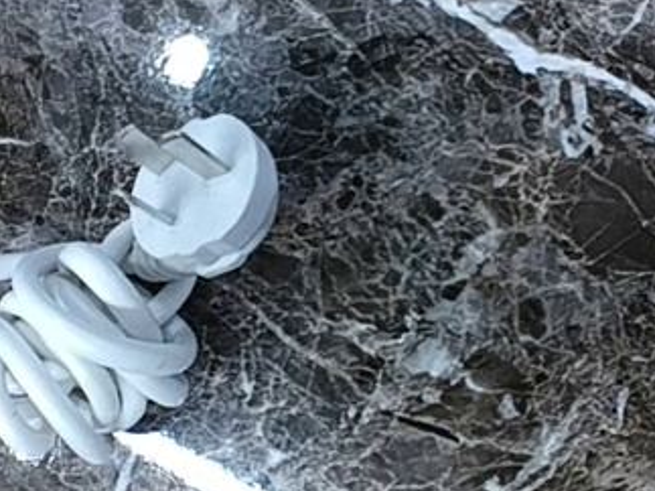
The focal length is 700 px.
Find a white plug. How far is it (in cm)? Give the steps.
Position in the image: (203, 197)
Edges: (130, 207), (277, 187)
Apparent size = √((277 - 130)² + (207 - 187)²) = 148 px
Physical size ≈ 3.1 cm
Depth = focal length × physical size / apparent size = 700 × 3.1 / 148 = 14.7 cm
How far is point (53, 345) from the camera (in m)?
0.14
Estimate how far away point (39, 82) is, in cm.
18.7
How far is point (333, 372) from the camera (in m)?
0.18
